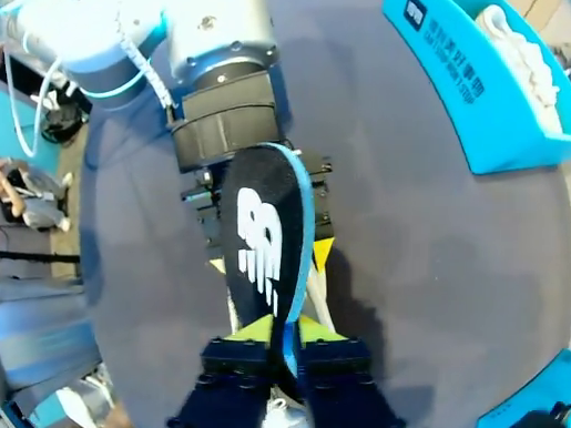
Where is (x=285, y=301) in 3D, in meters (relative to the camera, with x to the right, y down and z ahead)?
(0.000, 0.040, 0.103)

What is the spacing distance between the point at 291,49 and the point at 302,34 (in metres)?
0.045

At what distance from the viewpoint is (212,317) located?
0.254m

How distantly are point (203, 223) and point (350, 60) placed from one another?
1.005 ft

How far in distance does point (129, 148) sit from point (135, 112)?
0.073 m

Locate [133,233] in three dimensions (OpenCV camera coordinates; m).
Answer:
(-0.220, 0.024, 0.286)

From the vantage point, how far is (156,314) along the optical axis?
0.264 meters

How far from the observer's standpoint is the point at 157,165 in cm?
29.7

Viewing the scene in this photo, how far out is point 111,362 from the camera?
26.1cm

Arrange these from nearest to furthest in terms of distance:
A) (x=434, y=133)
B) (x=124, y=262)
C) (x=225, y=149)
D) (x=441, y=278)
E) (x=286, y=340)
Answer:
(x=286, y=340), (x=225, y=149), (x=441, y=278), (x=434, y=133), (x=124, y=262)

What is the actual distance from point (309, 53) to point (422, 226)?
0.293 meters

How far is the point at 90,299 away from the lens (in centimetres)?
28.3

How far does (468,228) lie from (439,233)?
0.159 feet

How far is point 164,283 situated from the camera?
0.269m

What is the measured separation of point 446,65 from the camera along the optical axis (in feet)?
0.706

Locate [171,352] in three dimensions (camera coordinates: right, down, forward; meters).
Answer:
(-0.159, 0.187, 0.253)

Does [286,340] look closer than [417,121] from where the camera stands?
Yes

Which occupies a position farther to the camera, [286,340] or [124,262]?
[124,262]

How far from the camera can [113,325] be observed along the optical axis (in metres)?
0.270

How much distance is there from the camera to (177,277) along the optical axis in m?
0.267

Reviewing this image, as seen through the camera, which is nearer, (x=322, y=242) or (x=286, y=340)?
(x=286, y=340)

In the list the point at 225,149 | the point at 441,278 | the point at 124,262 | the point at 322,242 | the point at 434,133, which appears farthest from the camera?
the point at 124,262

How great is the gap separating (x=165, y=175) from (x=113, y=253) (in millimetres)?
150
